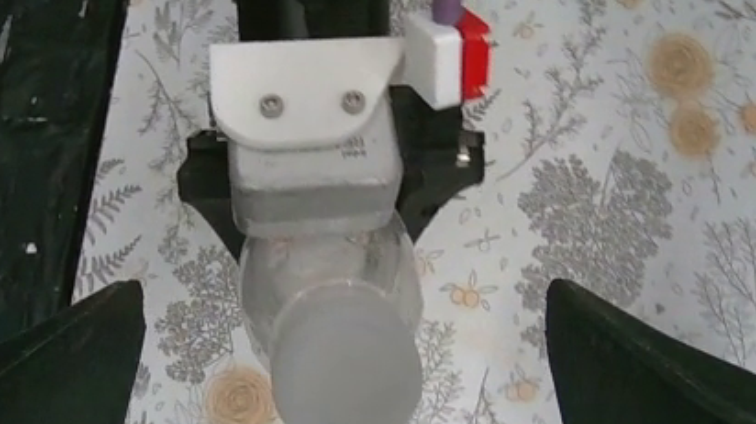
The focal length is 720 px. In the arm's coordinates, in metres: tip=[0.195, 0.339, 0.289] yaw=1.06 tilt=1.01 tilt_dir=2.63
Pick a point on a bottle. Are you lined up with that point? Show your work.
Bottle: at (331, 300)
Spot straight below the gripper: (342, 299)
Error right in the picture ≈ -0.002 m
Error up in the picture ≈ 0.000 m
Picture right, in the arm's axes = (cos(yaw), sin(yaw)) = (cos(1.06), sin(1.06)) = (0.489, 0.872)
Picture up, in the arm's axes = (-sin(yaw), cos(yaw)) = (-0.872, 0.489)
Move = error right × picture right + error up × picture up = -0.002 × (0.489, 0.872) + 0.000 × (-0.872, 0.489) = (-0.001, -0.002) m
Goal = tip + move = (0.195, 0.339) + (-0.001, -0.002) = (0.194, 0.337) m
Length of the move = √((-0.001)² + (-0.002)²) = 0.002 m
Lined up (within 0.02 m)? 0.002 < 0.02, so yes
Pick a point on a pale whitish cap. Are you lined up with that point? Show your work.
Pale whitish cap: at (345, 364)
Spot straight below the gripper: (342, 299)
Error right in the picture ≈ 0.001 m
Error up in the picture ≈ -0.014 m
Picture right, in the arm's axes = (cos(yaw), sin(yaw)) = (cos(1.06), sin(1.06)) = (0.489, 0.872)
Picture up, in the arm's axes = (-sin(yaw), cos(yaw)) = (-0.872, 0.489)
Move = error right × picture right + error up × picture up = 0.001 × (0.489, 0.872) + (-0.014) × (-0.872, 0.489) = (0.013, -0.006) m
Goal = tip + move = (0.195, 0.339) + (0.013, -0.006) = (0.208, 0.333) m
Length of the move = √(0.013² + (-0.006)²) = 0.014 m
Lined up (within 0.02 m)? 0.014 < 0.02, so yes
